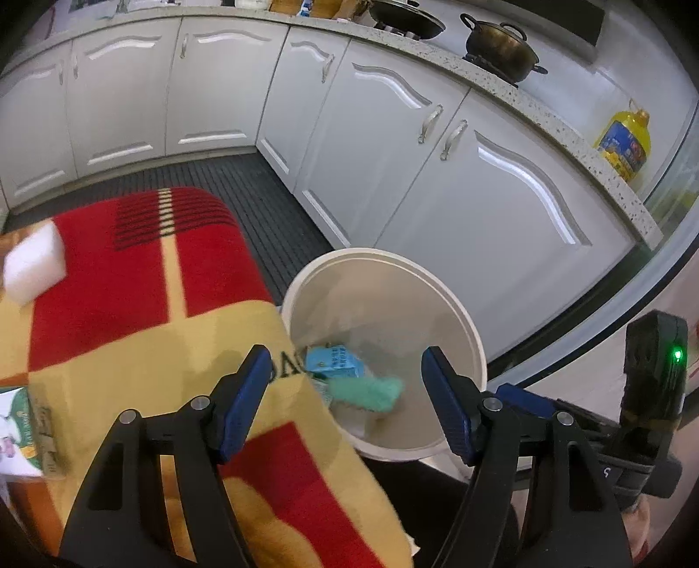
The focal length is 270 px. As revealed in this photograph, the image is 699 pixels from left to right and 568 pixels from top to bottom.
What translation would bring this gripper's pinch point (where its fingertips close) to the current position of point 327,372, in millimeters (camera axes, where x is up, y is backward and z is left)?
(-112, -307, 31)

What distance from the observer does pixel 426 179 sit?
1.870 ft

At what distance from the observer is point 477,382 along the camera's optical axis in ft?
0.964

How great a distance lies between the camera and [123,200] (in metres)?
0.179

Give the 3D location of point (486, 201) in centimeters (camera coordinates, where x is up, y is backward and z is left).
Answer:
(17.1, -47.5, -28.4)

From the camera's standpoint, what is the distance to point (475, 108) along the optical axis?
16.27 inches

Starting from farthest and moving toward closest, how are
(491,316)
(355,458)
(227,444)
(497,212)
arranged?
(491,316), (497,212), (355,458), (227,444)

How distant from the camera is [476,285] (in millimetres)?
548

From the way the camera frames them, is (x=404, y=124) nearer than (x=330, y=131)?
Yes

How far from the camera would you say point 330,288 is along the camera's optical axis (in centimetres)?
36.5

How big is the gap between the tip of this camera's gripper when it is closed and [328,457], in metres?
0.066

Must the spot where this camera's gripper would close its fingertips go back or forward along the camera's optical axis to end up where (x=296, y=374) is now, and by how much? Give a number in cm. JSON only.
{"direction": "forward", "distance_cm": 3.0}

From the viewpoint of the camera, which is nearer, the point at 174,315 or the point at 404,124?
the point at 174,315

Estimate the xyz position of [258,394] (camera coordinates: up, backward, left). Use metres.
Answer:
(-0.042, -0.095, 0.034)

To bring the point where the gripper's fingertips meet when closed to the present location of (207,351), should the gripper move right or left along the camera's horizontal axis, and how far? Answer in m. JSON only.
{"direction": "left", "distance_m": 0.082}

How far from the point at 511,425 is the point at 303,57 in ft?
3.723

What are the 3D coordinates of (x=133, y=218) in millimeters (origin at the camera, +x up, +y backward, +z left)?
(57, -173, 182)

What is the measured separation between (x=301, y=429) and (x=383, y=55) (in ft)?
2.604

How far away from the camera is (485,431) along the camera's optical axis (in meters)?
0.065

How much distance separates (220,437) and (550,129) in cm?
54.9

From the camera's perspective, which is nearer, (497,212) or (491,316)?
(497,212)

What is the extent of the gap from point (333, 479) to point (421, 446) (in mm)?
157

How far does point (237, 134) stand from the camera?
107.4 cm

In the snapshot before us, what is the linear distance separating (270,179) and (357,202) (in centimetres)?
56.7

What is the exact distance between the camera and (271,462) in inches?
4.68

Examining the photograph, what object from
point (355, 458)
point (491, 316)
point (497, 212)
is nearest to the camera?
point (355, 458)

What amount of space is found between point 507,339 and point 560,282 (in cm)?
18.2
